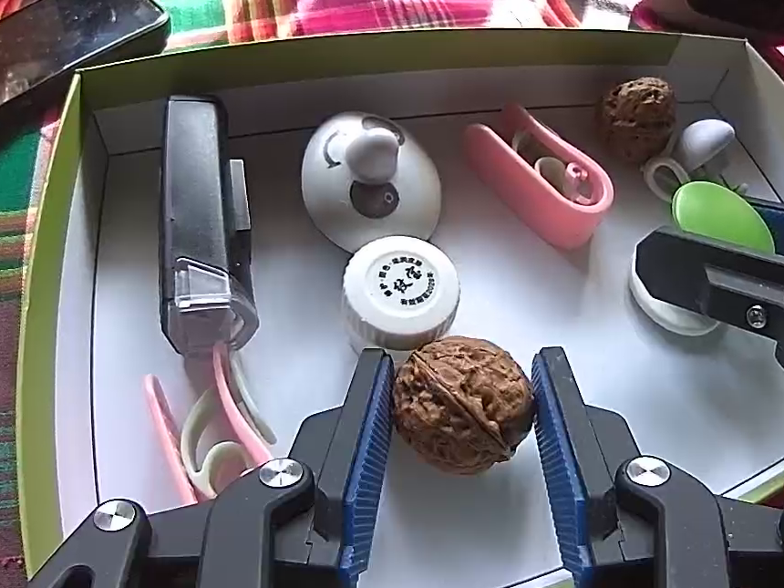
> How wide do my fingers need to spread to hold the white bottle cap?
2.6 centimetres
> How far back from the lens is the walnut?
10.2 centimetres
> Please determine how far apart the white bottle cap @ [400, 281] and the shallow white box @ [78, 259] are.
8.2 centimetres
